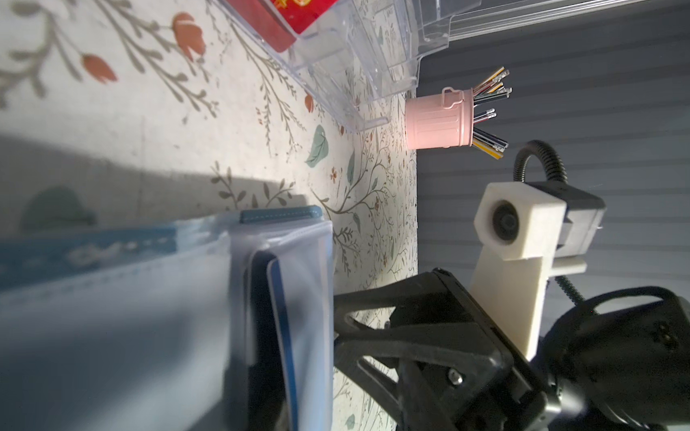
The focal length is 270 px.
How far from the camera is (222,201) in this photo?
0.096 m

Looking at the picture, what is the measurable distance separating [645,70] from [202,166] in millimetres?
878

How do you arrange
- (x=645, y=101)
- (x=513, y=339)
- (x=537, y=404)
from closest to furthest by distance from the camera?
(x=537, y=404) → (x=513, y=339) → (x=645, y=101)

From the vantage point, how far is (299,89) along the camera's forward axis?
5.75 inches

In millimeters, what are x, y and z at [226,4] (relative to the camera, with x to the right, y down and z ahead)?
(-41, -68, 95)

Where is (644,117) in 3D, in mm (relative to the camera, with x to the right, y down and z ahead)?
(637, -195, 576)

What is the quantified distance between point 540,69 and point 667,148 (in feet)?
0.975

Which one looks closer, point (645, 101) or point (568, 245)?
point (568, 245)

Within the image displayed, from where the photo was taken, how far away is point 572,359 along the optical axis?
17.3 centimetres

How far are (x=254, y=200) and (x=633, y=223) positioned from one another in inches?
32.50

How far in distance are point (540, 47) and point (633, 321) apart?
70.3 centimetres

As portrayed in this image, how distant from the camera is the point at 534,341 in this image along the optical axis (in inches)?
5.69

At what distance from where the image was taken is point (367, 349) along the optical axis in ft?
0.431

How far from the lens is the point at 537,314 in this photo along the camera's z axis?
0.139 metres

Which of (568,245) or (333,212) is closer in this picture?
(568,245)

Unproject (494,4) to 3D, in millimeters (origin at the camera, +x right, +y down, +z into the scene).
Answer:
(346, -458, 633)

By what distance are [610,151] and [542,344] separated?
0.643 meters

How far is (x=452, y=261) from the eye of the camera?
72.1cm

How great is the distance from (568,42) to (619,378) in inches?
29.05

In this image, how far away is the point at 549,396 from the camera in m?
0.126

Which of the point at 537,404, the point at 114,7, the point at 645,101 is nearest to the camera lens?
the point at 114,7

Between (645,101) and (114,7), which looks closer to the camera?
(114,7)

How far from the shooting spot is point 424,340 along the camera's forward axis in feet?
0.434
